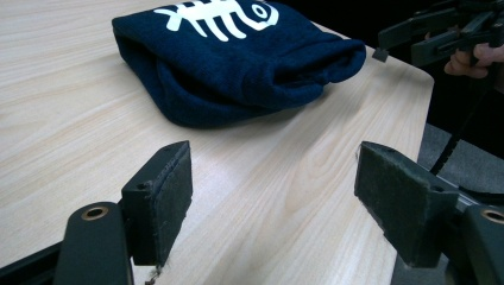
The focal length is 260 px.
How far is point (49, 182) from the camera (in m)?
0.148
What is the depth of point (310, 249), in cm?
15.2
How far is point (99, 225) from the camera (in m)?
0.059
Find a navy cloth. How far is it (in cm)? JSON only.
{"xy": [233, 61], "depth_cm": 19.5}
